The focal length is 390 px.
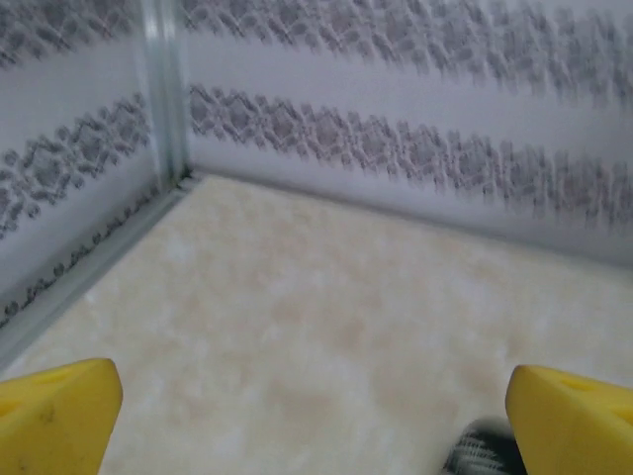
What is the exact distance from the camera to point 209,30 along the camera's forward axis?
0.461m

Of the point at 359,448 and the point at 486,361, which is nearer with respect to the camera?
the point at 359,448

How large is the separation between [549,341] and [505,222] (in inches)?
6.99

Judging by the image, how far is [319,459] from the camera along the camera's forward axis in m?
0.261

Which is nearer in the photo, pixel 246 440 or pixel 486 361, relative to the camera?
pixel 246 440

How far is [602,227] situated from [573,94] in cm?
16.7

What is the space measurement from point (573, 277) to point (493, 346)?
0.543 ft

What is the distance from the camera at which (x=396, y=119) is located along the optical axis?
459 millimetres

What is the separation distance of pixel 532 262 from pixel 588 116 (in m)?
0.165

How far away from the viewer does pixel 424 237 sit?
18.29 inches

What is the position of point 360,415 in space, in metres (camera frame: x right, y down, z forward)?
(0.037, 0.129, 0.287)

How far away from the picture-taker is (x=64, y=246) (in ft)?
1.375

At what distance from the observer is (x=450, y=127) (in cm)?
44.7

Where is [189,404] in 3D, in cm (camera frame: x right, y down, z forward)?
(-8.8, 11.9, 28.3)

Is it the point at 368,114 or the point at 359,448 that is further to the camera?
the point at 368,114

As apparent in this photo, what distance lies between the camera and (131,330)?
329 millimetres

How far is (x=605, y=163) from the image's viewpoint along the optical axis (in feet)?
1.383
